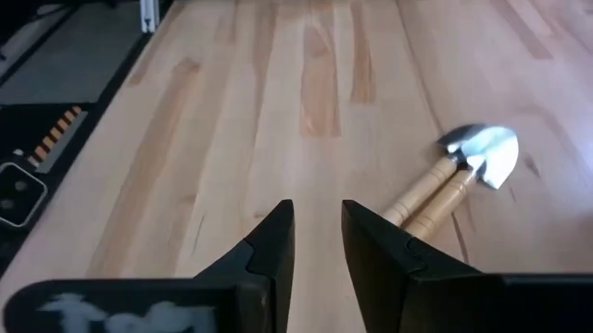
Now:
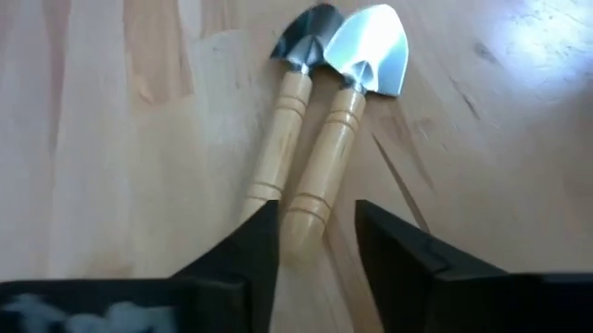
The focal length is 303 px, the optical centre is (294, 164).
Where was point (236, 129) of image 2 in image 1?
[363, 164]
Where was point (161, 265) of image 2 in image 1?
[309, 224]
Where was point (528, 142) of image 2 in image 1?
[544, 227]
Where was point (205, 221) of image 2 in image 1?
[337, 209]
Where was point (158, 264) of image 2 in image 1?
[307, 222]
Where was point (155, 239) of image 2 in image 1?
[307, 209]
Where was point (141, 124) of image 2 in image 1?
[306, 144]
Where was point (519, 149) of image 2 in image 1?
[537, 229]
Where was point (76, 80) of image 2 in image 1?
[269, 106]
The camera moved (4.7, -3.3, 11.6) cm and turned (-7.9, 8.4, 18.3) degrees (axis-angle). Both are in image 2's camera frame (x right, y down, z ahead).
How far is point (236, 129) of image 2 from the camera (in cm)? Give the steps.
Match in image 1: (363, 164)
Lens distortion: small
Without the rotation = (363, 164) rotated by (7.9, -8.4, -18.3) degrees = (309, 108)
Shift in x = 309 − 236 = 73 px
Pixels from centre = 309 − 294 = 15 px
Depth = (focal length × move right − pixels from centre × move ahead) ÷ shift = (303 × 4.7 − 15 × 11.6) ÷ 73 = (1424.1 − 174) ÷ 73 = 1250.1 ÷ 73 = 17.1 cm
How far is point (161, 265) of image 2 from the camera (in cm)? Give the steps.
Match in image 1: (309, 224)
Lens distortion: small
Without the rotation = (309, 224) rotated by (7.9, -8.4, -18.3) degrees = (277, 182)
Shift in x = 277 − 161 = 116 px
Pixels from centre = 277 − 294 = -17 px
Depth = (focal length × move right − pixels from centre × move ahead) ÷ shift = (303 × 4.7 − (-17) × 11.6) ÷ 116 = (1424.1 − (-197.2)) ÷ 116 = 1621.3 ÷ 116 = 14.0 cm
